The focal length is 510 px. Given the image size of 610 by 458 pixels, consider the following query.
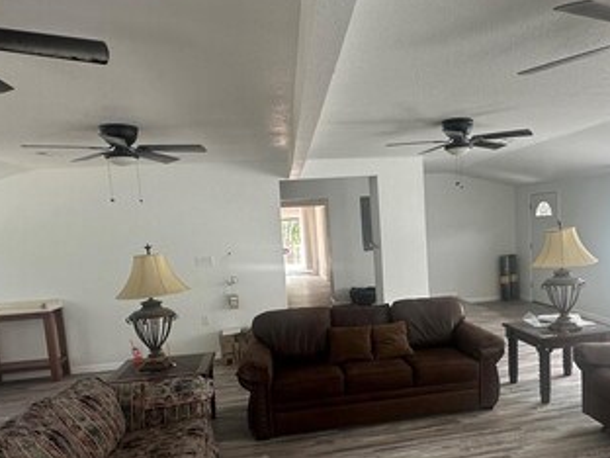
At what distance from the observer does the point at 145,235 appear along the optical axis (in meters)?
6.33

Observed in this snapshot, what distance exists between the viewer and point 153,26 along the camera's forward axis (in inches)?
91.0

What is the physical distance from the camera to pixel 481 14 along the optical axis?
85.2 inches

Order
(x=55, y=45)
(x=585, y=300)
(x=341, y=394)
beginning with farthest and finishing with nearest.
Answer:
(x=585, y=300)
(x=341, y=394)
(x=55, y=45)

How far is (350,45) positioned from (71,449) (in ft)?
7.48

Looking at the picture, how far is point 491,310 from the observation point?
8116 mm

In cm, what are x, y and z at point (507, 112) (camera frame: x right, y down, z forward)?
(161, -90, 396)

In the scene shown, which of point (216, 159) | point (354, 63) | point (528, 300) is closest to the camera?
point (354, 63)

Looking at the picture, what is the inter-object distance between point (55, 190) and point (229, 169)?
6.29 ft

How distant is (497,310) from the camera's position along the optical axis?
8080 mm

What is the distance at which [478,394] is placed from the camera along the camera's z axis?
12.6 feet

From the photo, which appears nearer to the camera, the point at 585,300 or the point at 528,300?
the point at 585,300

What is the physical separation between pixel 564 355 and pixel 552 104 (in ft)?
7.88

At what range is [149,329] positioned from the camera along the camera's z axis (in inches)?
158

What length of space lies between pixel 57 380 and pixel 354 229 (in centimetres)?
535

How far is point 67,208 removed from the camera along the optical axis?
6.34 metres

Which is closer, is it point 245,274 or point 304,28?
point 304,28

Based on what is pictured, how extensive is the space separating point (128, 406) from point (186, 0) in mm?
2203

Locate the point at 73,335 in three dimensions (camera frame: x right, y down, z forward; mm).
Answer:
(-2624, 1289, 6331)

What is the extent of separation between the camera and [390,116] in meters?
3.97

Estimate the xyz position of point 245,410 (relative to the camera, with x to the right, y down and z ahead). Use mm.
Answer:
(-500, 1626, 4529)

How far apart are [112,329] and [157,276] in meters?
2.83

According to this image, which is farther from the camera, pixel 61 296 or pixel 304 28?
pixel 61 296
